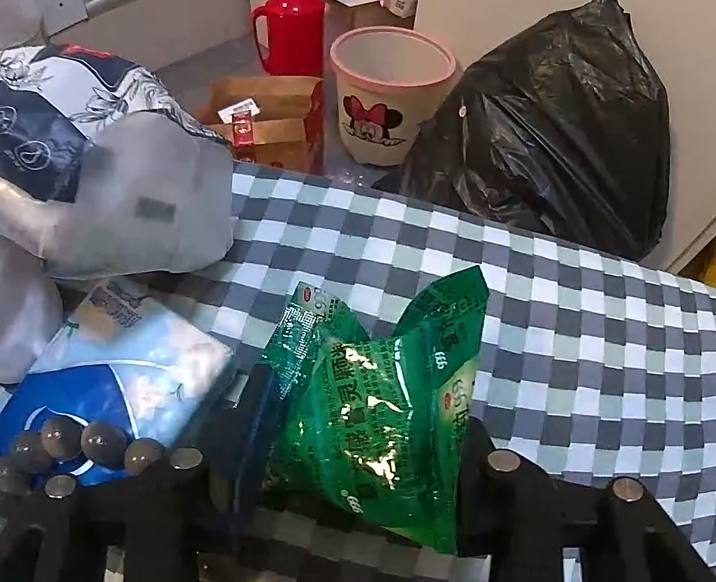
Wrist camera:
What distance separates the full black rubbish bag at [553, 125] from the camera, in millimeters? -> 506mm
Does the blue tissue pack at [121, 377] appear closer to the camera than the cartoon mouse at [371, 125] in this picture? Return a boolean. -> true
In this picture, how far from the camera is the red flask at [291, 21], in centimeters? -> 70.5cm
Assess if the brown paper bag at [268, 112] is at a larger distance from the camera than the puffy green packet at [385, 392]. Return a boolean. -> true
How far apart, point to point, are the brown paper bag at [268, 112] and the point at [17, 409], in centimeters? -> 57.8cm
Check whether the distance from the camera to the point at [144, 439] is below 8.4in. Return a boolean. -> true
